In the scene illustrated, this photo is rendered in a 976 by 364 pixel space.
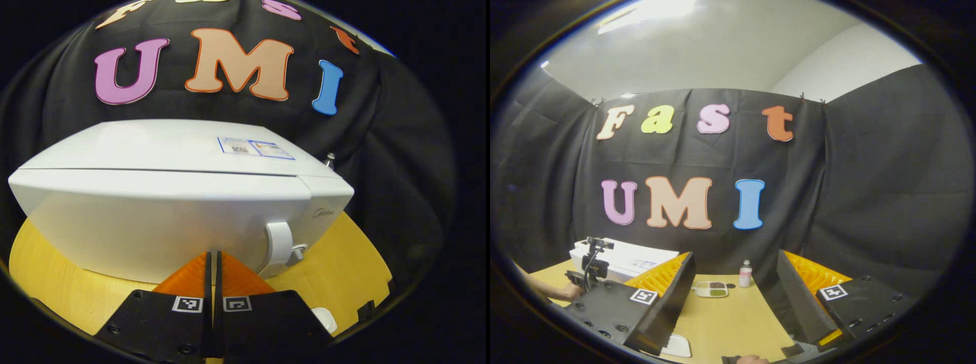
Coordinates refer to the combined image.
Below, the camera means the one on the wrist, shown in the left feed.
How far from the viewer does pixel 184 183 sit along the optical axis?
9.8 centimetres

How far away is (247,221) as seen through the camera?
0.12 metres

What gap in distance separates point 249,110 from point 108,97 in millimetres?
507

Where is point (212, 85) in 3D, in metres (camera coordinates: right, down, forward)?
(-0.079, -0.346, 0.421)

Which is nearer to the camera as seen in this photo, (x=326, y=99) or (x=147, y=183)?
(x=147, y=183)

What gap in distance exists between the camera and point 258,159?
0.16 meters

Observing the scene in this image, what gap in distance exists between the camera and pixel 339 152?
705 millimetres

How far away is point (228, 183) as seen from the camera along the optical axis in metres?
0.11

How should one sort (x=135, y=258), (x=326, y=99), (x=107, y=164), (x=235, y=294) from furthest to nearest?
(x=326, y=99) > (x=135, y=258) > (x=107, y=164) > (x=235, y=294)

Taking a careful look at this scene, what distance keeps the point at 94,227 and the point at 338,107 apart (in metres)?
0.83

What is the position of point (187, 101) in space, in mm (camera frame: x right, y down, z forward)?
(-164, -296, 439)

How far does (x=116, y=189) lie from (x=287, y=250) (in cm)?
13.8

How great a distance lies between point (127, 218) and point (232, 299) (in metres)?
0.09

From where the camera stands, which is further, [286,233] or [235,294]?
[286,233]

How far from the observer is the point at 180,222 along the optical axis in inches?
4.07

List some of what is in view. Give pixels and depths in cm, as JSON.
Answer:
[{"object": "microwave oven", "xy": [174, 202], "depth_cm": 9.2}]

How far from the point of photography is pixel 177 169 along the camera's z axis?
11.1 centimetres

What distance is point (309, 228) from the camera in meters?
0.16
